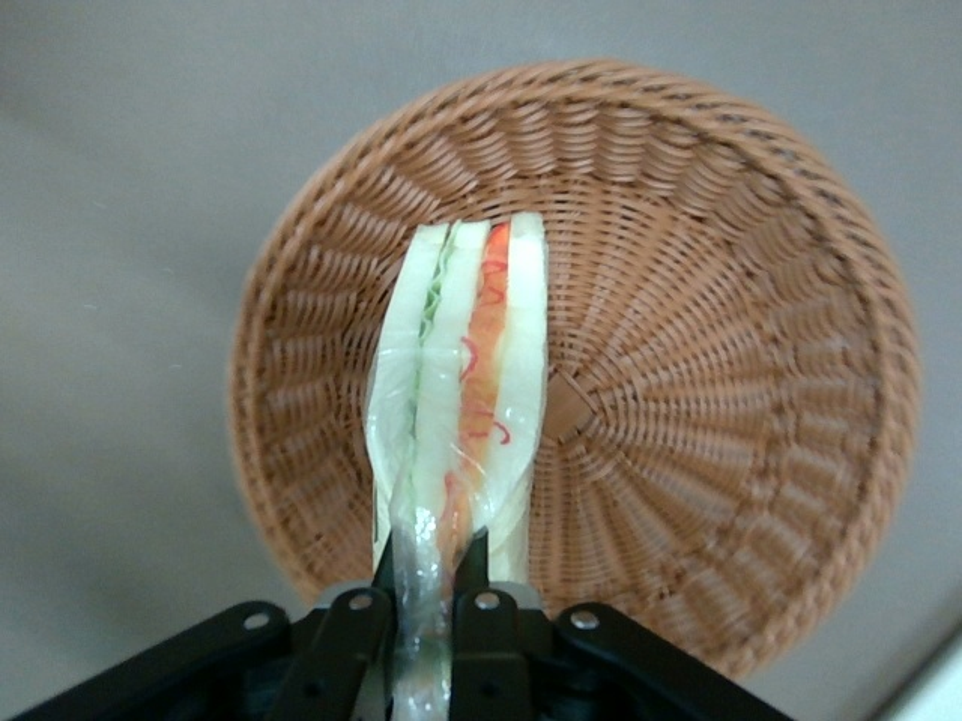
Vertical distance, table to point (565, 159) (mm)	21
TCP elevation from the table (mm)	147
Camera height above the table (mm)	295
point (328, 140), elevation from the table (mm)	0
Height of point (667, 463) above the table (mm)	18
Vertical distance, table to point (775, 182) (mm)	54
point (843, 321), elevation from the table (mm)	47
